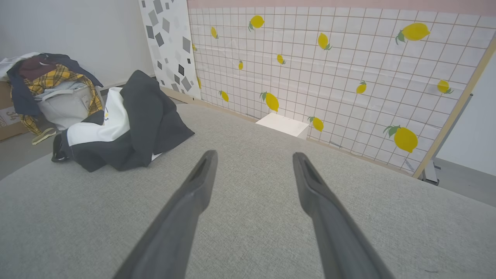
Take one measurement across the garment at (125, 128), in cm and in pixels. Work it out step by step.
Physical size ≈ 18.3 cm
Edge pixels: (77, 162), (169, 99)
Apparent size = sqrt((169 - 77)^2 + (162 - 99)^2) = 112 px
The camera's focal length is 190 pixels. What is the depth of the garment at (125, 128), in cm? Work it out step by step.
Depth = focal length * physical size / apparent size = 190 * 18.3 / 112 = 31.0 cm
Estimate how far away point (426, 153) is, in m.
0.638
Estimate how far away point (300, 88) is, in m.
0.829
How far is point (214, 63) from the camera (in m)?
1.070
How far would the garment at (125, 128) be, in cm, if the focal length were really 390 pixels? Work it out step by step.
Depth = focal length * physical size / apparent size = 390 * 18.3 / 112 = 63.7 cm
